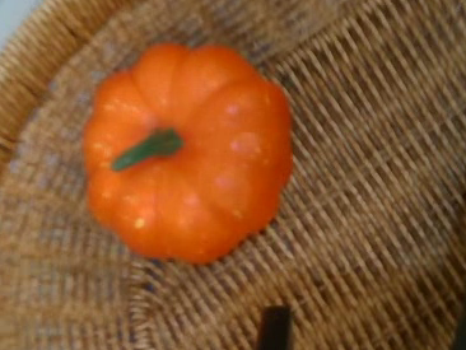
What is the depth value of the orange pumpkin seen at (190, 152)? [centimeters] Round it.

27 cm

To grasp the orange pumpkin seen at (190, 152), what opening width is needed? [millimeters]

74 mm

